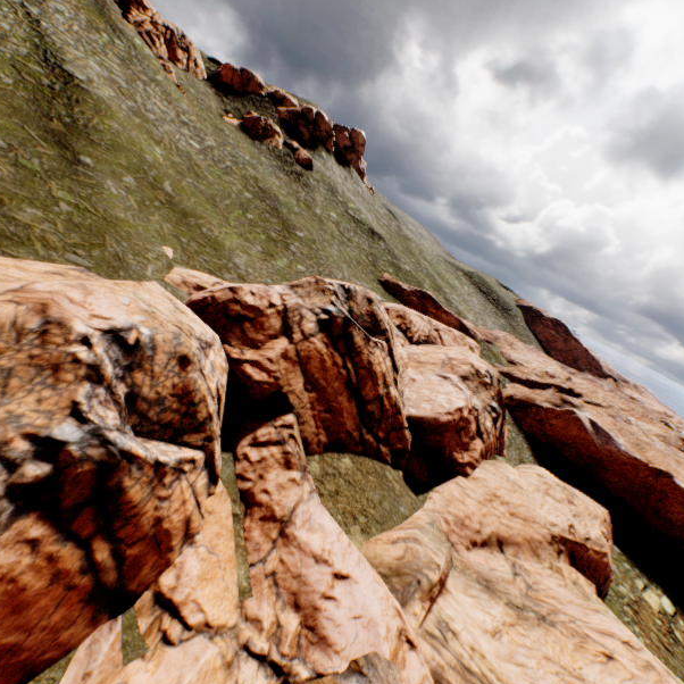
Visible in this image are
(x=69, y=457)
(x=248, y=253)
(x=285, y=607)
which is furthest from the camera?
(x=248, y=253)

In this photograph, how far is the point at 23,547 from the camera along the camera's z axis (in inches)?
353

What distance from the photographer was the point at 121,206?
83.6ft

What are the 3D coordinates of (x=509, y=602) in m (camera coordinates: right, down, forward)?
(9.07, 14.05, 19.41)

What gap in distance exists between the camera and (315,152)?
63.4 metres

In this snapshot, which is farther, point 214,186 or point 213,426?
point 214,186

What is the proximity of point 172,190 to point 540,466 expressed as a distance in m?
44.8

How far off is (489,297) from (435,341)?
4242 cm

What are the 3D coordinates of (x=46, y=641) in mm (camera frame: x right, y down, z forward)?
(-7898, 8002, 9922)

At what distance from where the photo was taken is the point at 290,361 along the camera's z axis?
20.7m

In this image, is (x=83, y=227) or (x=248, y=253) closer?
(x=83, y=227)

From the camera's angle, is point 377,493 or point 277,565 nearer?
point 277,565

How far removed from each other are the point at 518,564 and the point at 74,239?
3312 cm

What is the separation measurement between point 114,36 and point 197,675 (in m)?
56.4

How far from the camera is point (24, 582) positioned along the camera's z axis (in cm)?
903

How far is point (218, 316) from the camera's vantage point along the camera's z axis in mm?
20133

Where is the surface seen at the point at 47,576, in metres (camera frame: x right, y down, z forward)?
(-7.51, 5.98, 9.47)

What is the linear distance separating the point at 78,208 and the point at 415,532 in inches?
1074

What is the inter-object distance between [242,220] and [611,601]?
4565 centimetres

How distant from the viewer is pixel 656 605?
31.5 m

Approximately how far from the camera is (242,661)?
12.3 m

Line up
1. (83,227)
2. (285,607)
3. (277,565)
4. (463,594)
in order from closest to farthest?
(285,607) → (277,565) → (463,594) → (83,227)

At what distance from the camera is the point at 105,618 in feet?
37.3
